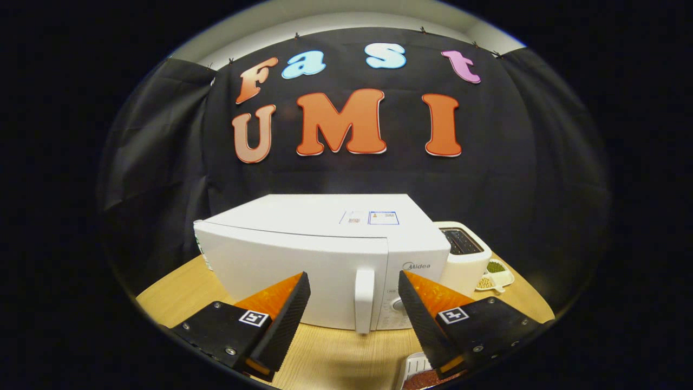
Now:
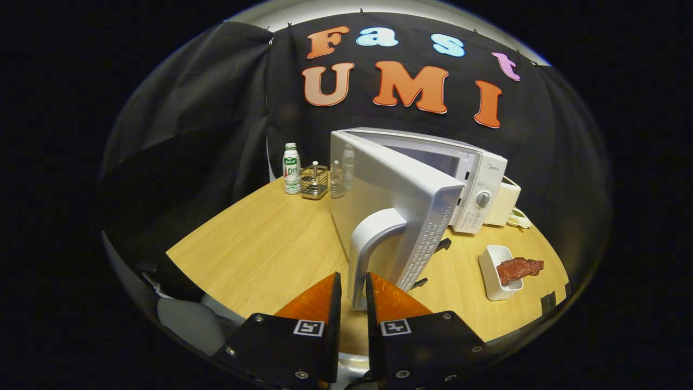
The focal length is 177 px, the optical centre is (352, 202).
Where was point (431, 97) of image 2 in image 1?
[365, 133]
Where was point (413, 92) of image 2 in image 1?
[341, 130]
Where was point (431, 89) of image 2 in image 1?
[363, 122]
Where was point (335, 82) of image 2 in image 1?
[259, 132]
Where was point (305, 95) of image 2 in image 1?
[235, 150]
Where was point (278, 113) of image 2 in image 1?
[215, 172]
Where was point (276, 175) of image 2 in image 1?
hidden
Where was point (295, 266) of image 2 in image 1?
hidden
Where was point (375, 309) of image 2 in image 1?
on the gripper
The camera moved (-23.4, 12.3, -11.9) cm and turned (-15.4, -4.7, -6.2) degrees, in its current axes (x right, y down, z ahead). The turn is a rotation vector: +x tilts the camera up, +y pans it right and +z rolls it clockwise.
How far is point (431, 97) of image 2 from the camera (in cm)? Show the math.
Same point in image 1: (365, 133)
Lens distortion: too large to triangulate
Estimated depth ≈ 61.9 cm
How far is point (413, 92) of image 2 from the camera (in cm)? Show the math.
Same point in image 1: (341, 130)
Lens distortion: too large to triangulate
Estimated depth ≈ 63.1 cm
